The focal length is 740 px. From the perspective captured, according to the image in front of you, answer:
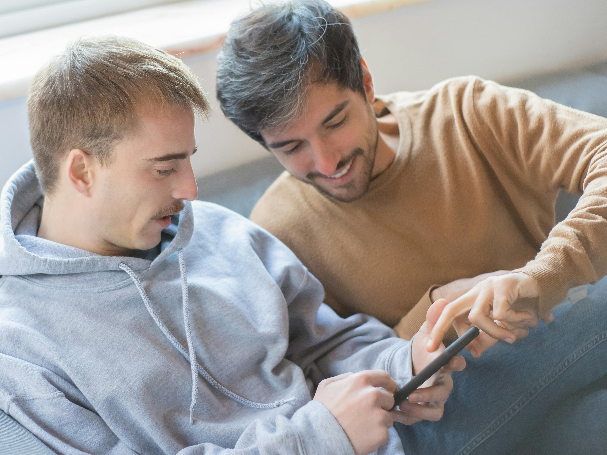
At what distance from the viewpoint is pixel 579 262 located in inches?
43.8

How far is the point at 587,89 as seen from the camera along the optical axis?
1990 millimetres

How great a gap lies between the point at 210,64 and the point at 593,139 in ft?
2.72

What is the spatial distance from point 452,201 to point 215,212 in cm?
45

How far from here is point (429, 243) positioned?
1.41m

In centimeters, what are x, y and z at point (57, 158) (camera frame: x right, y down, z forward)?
(-38, -11, 111)

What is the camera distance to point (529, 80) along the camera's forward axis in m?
2.09

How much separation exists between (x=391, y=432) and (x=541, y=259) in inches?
13.7

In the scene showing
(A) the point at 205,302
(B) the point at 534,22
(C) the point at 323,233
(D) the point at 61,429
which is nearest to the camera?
(D) the point at 61,429

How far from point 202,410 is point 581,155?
0.76 metres

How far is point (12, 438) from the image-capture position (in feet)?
3.17

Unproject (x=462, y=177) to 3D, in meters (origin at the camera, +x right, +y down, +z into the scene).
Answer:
(0.30, -0.09, 1.41)

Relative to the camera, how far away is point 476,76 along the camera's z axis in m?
1.66

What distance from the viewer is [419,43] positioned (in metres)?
1.98

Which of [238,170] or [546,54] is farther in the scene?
[546,54]

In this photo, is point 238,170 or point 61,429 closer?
point 61,429

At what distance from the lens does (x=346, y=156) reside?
132cm

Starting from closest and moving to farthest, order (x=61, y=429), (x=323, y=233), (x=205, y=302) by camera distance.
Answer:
(x=61, y=429) < (x=205, y=302) < (x=323, y=233)

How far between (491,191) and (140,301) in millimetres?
687

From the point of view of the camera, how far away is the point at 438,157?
1420 millimetres

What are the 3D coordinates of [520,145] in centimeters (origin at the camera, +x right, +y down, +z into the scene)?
(39, -15, 135)

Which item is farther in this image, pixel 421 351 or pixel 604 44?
pixel 604 44

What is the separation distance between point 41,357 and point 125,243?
0.71ft
